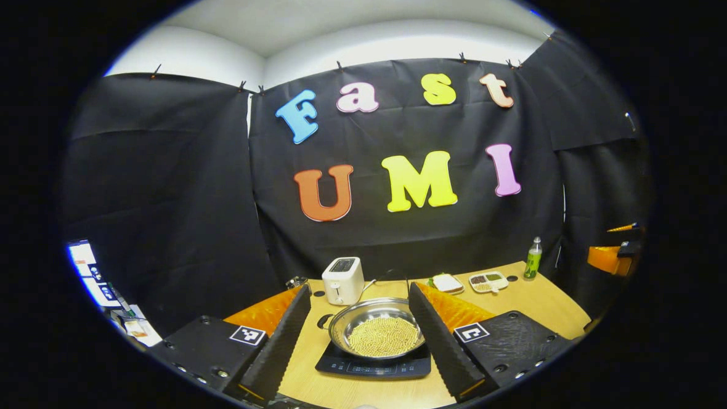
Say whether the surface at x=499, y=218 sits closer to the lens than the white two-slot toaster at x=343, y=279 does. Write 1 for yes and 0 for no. 0
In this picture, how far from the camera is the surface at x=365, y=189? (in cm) It's 95.3cm away.
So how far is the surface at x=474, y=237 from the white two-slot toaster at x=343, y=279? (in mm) Around 672mm.
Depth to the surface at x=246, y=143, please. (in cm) I'd estimate 96.3cm.
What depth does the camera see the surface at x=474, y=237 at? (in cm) 86.5cm, roughly.
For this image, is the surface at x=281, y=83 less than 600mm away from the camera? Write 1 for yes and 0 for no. 0
